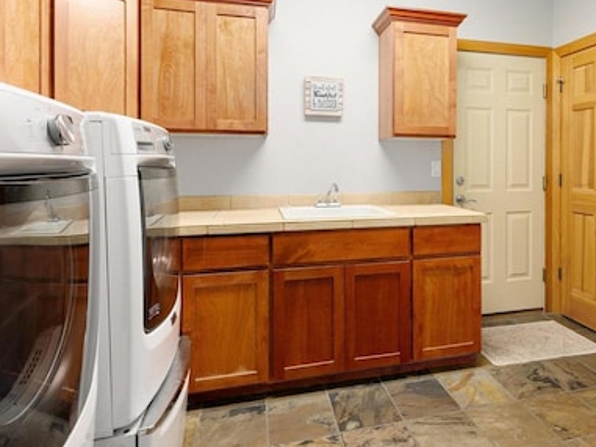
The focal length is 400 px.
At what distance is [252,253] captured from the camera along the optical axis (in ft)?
7.08

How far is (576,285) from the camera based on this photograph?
9.40 feet

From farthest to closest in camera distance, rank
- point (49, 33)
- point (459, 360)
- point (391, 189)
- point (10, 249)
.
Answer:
1. point (391, 189)
2. point (459, 360)
3. point (49, 33)
4. point (10, 249)

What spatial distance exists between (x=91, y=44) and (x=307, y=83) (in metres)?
1.22

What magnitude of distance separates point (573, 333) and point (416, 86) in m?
2.10

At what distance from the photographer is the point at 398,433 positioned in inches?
73.1

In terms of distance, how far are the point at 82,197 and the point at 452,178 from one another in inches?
99.7

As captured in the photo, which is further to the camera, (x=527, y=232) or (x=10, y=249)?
(x=527, y=232)

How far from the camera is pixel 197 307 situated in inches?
84.4

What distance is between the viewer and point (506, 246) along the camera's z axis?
3047mm

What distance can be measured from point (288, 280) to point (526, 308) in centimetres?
218

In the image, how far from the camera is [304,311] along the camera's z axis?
2215 mm

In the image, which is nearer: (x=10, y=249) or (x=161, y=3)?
(x=10, y=249)

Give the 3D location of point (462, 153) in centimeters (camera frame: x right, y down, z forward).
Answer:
(128, -54, 292)

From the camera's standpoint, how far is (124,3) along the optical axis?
225cm

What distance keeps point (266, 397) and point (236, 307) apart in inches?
20.7

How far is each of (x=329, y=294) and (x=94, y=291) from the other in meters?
1.31

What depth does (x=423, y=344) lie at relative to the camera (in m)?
2.29

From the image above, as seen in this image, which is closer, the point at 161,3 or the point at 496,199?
the point at 161,3

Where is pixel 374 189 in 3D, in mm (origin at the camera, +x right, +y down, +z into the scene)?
(571, -249, 2847)

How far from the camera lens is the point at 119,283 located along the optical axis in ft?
4.53

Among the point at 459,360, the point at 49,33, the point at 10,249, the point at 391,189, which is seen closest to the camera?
the point at 10,249

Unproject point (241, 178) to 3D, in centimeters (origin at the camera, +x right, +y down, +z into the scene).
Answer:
(-34, -31, 276)
